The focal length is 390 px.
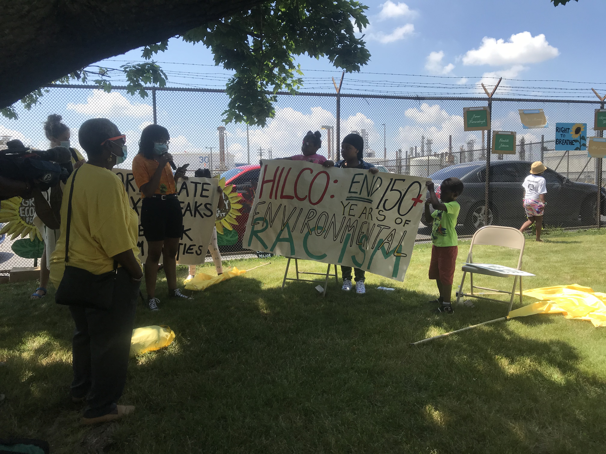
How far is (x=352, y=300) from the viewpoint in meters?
4.40

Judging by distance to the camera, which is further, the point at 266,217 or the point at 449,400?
the point at 266,217

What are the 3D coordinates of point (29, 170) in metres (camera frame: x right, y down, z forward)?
(-1.42, -0.29, 2.04)

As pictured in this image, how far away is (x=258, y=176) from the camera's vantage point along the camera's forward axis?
6.62 meters

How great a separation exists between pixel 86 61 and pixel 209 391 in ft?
7.13

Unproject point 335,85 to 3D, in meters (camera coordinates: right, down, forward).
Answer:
(0.62, -2.69, 7.47)

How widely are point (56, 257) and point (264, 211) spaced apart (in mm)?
2774

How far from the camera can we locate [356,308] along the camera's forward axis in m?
4.14

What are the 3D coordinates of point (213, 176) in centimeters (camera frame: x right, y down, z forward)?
(-196, -112, 862)

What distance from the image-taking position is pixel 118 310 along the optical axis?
217 cm

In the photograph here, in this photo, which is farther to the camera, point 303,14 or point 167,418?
point 303,14

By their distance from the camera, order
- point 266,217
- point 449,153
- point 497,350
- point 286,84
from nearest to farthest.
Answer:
point 497,350
point 266,217
point 286,84
point 449,153

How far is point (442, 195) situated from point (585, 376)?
1.93 metres

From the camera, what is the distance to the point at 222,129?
7.27 m

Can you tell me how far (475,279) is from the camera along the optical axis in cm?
549

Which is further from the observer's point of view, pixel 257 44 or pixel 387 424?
pixel 257 44

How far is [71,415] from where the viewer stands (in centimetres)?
232

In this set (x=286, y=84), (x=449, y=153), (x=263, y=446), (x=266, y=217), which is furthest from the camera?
(x=449, y=153)

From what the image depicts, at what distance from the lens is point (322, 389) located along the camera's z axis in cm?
256

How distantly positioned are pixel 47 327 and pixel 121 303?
213 cm

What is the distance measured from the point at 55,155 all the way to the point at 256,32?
365cm

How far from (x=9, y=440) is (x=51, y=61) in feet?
6.39

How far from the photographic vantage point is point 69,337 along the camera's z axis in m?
3.44
